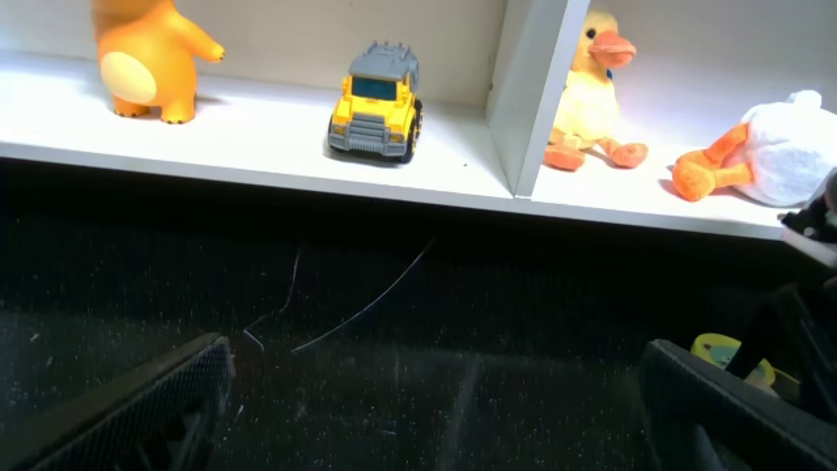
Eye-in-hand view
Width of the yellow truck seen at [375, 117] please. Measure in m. 0.061 m
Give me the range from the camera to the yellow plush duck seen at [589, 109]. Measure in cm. 34.4 cm
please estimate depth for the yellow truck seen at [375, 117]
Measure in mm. 289 mm
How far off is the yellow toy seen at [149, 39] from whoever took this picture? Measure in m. 0.301 m
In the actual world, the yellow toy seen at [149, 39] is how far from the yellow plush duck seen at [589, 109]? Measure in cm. 33.7 cm
